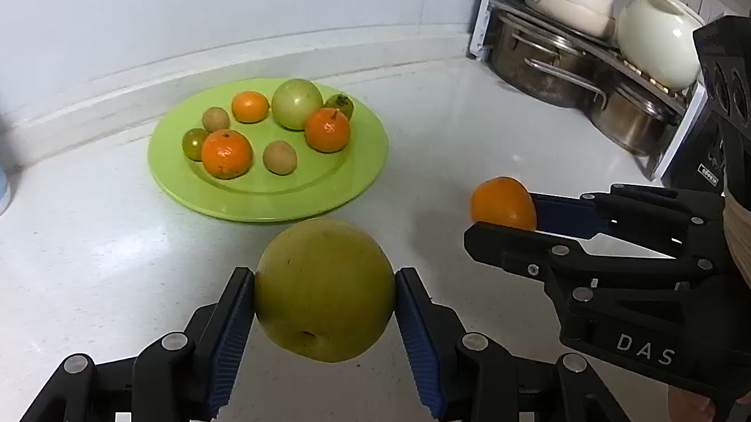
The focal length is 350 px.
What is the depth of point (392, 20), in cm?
46.5
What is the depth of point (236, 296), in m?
0.098
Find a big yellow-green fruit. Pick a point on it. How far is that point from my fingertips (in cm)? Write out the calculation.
Where the fingertips would meet: at (323, 277), depth ≈ 13.1 cm
Big yellow-green fruit: at (323, 278), depth ≈ 10.0 cm
Ahead = object depth - fingertip depth = 10.0 - 13.1 = -3.1 cm
Right of the fingertips ≈ 0.0 cm
Down from the fingertips ≈ -0.8 cm
Straight-line distance = √(ahead² + right² + down²) = √((-3.1)² + 0.0² + (-0.8)²) = 3.2 cm
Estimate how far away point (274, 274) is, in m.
0.104
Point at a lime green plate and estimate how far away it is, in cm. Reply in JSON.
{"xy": [326, 181], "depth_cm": 27.8}
